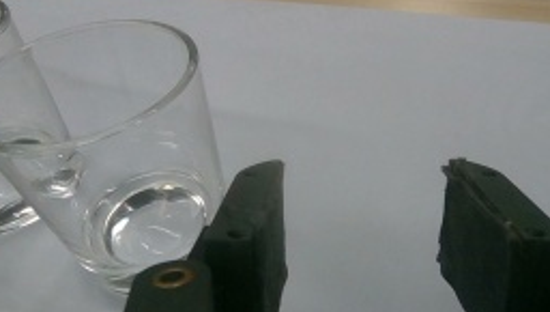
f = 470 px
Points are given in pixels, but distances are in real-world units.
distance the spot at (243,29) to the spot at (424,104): 153mm
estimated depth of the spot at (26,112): 178mm
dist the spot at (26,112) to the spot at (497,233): 166mm
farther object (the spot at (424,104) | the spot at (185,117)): the spot at (424,104)
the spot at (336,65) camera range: 300mm
